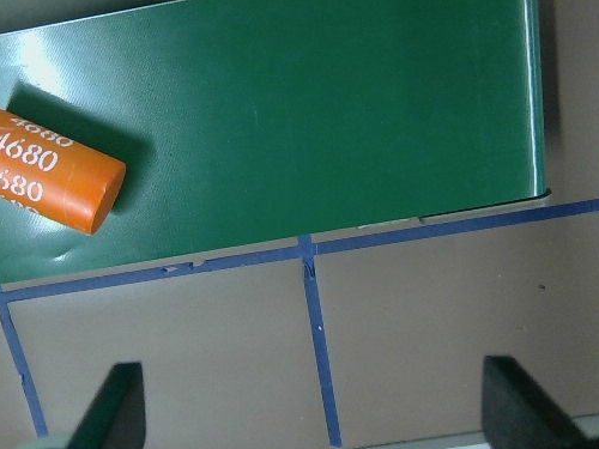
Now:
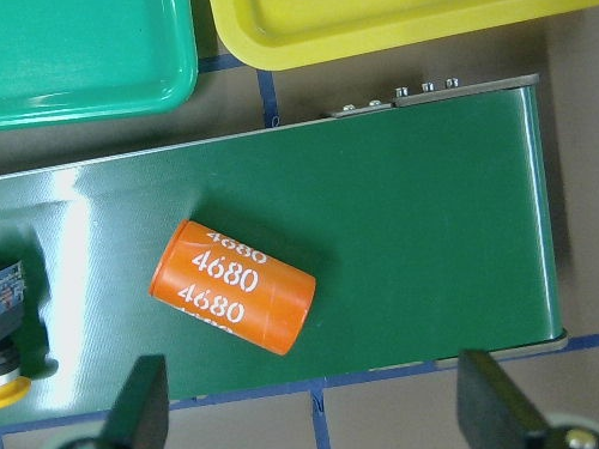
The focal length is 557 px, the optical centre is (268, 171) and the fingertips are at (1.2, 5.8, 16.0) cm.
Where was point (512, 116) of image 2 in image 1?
out of view
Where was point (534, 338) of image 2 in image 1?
[518, 195]
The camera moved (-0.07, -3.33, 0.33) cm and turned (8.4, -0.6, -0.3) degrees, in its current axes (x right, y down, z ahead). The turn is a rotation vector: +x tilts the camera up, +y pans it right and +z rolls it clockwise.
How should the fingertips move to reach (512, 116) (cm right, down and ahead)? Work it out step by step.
Match in image 1: out of view, so can't triangulate
Depth ~ 30.5 cm
Right of the camera = (x - centre x) * depth / focal length = (512 - 268) * 30.5 / 557 = 13.4 cm
Down from the camera = (y - centre y) * depth / focal length = (116 - 171) * 30.5 / 557 = -3.0 cm
Offset = (right, down, depth) - fingertips = (13.4, -3.0, 30.5) - (1.2, 5.8, 16.0) = (12.2, -8.8, 14.5) cm
Is that point where the fingertips would close? no
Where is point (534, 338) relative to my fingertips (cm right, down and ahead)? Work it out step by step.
Match in image 1: (518, 195)
Lens distortion: small
Corrected for the turn = (518, 195) rotated by (-8.4, 0.6, 0.3) degrees = (529, 280)
Parallax in y = 280 - 338 = -58 px
Pixels from centre = 280 - 171 = 109 px
Depth = (focal length * move down - pixels from centre * move ahead) / parallax = (557 * (-3.33) - 109 * 0.33) / (-58) = (-1854.81 - 35.97) / (-58) = -1890.78 / (-58) = 32.6 cm
Right of the camera = (x - centre x) * depth / focal length = (534 - 268) * 32.6 / 557 = 15.6 cm
Down from the camera = (y - centre y) * depth / focal length = (338 - 171) * 32.6 / 557 = 9.8 cm
Offset = (right, down, depth) - fingertips = (15.6, 9.8, 32.6) - (1.2, 5.8, 16.0) = (14.4, 4.0, 16.6) cm
Is that point where the fingertips would close? no
